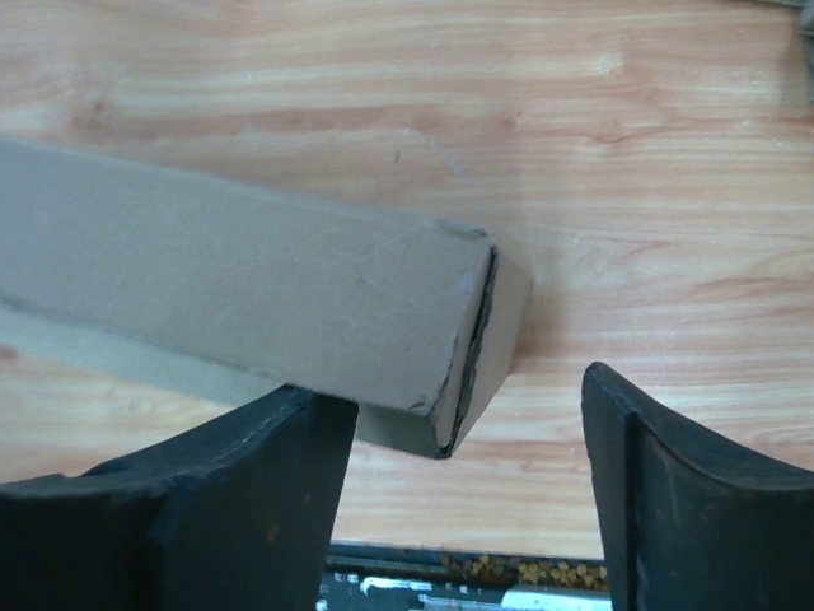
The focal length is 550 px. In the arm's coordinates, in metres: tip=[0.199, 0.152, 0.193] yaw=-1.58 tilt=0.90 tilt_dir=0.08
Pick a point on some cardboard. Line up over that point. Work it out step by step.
Cardboard: pixel (384, 327)
Spot straight below the gripper: (467, 368)
Offset right in the picture ≈ -0.014 m
Offset up in the picture ≈ 0.012 m
Picture right, in the arm's axes = (cos(yaw), sin(yaw)) = (cos(-1.58), sin(-1.58)) = (-0.009, -1.000)
Picture up, in the arm's axes = (-sin(yaw), cos(yaw)) = (1.000, -0.009)
Move = offset right · picture right + offset up · picture up = -0.014 · (-0.009, -1.000) + 0.012 · (1.000, -0.009) = (0.012, 0.014) m
Target = tip + move = (0.199, 0.152) + (0.012, 0.014) = (0.211, 0.166) m
Length of the move = √(0.012² + 0.014²) = 0.018 m
Already lined up (within 0.02 m)? 0.018 < 0.02, so yes
